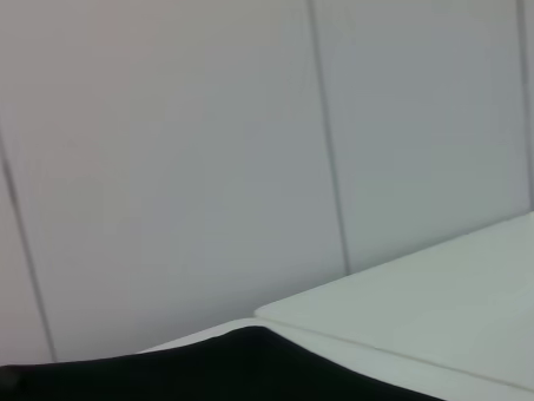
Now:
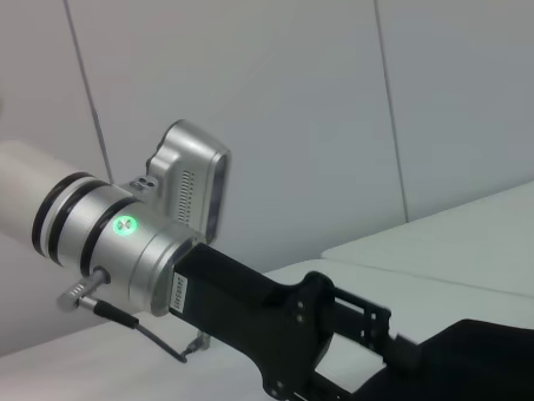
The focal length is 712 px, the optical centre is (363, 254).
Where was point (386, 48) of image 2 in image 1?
[325, 96]
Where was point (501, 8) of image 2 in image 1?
[444, 55]
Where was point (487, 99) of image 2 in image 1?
[431, 147]
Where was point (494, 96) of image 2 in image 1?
[438, 143]
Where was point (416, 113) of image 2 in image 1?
[357, 162]
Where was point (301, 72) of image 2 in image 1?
[234, 120]
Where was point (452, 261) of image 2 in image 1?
[390, 324]
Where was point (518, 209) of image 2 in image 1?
[462, 261]
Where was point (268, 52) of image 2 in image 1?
[198, 100]
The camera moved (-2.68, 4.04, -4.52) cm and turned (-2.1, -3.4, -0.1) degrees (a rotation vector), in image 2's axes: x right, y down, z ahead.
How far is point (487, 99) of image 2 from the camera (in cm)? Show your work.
Match in image 1: (431, 147)
Lens distortion: small
Without the rotation = (431, 147) rotated by (2.1, 3.4, 0.1) degrees = (475, 119)
Disparity in y = 119 - 99 = 20 px
Pixels from centre = 119 - 254 = -135 px
Depth = (focal length × move down - pixels from centre × move ahead) / disparity = (712 × 4.04 - (-135) × (-4.52)) / 20 = (2876.48 - 610.2) / 20 = 2266.28 / 20 = 113.3 cm
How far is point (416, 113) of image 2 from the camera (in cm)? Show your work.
Match in image 1: (357, 162)
Lens distortion: small
Without the rotation = (357, 162) rotated by (2.1, 3.4, 0.1) degrees = (400, 135)
Disparity in y = 135 - 113 = 22 px
Pixels from centre = 135 - 254 = -119 px
Depth = (focal length × move down - pixels from centre × move ahead) / disparity = (712 × 4.04 - (-119) × (-4.52)) / 22 = (2876.48 - 537.88) / 22 = 2338.6 / 22 = 106.3 cm
